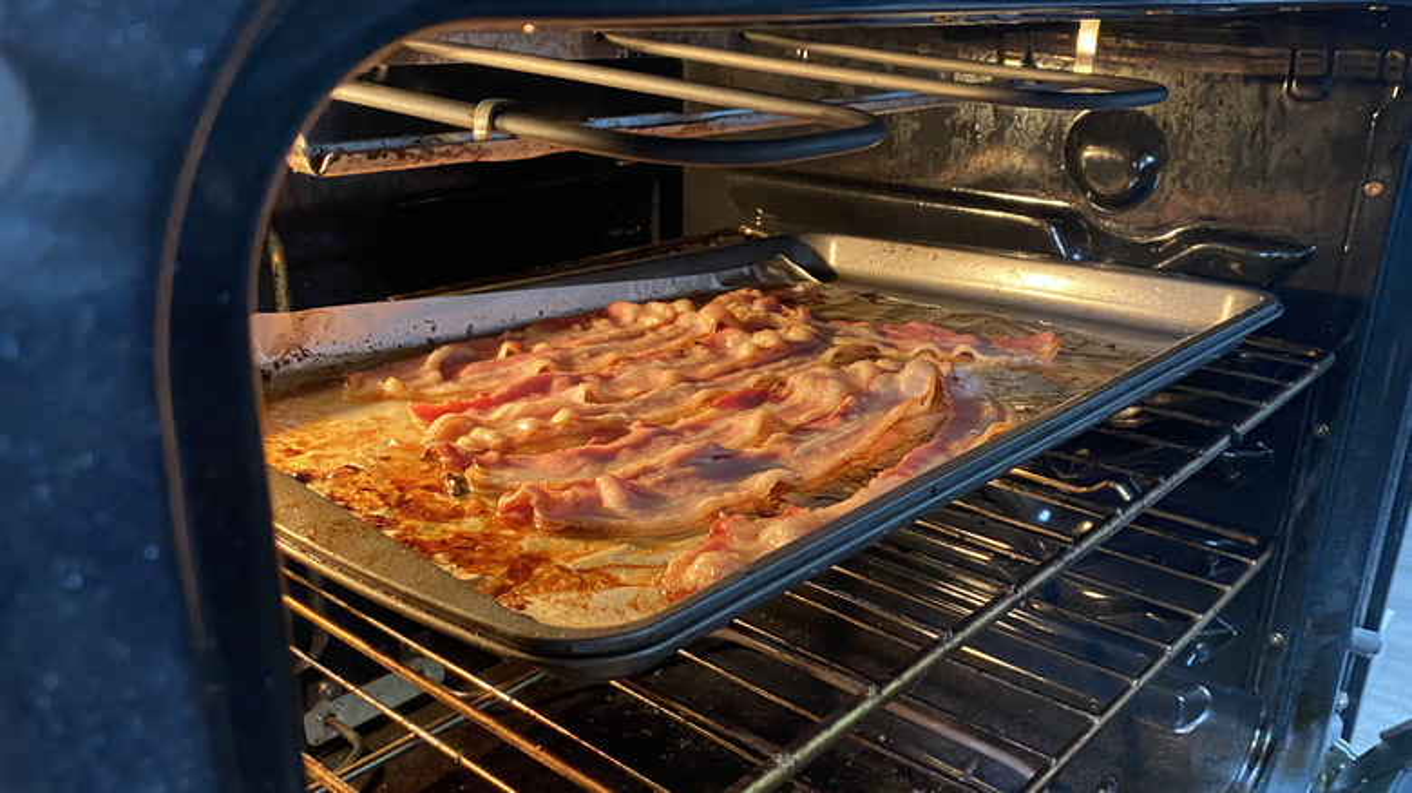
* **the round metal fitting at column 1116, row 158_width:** 4.9 cm
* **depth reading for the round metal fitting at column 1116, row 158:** 74.3 cm
